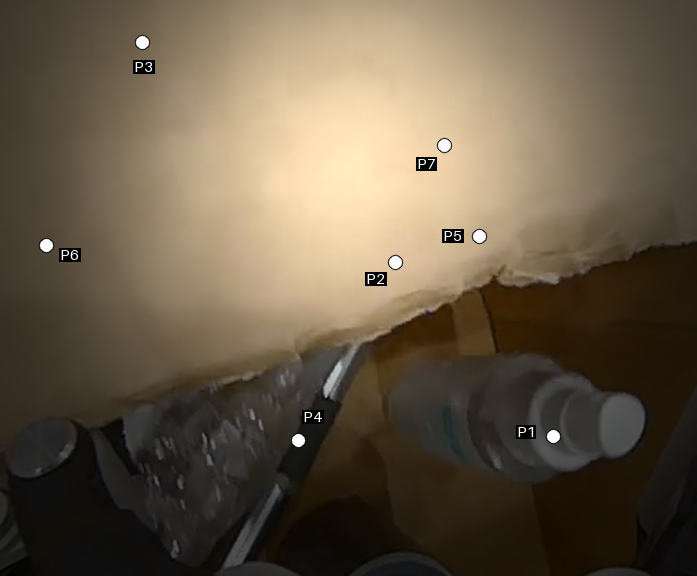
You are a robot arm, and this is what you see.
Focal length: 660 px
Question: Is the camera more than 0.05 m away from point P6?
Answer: Yes

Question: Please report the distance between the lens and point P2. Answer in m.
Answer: 0.116 m

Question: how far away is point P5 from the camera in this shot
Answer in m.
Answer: 0.121 m

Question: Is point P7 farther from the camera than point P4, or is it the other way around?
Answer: Point P4

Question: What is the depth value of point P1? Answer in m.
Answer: 0.175 m

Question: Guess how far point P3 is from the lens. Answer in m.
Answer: 0.110 m

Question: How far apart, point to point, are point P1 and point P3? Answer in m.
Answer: 0.135 m

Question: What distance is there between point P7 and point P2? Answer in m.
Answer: 0.024 m

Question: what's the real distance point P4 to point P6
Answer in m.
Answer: 0.164 m

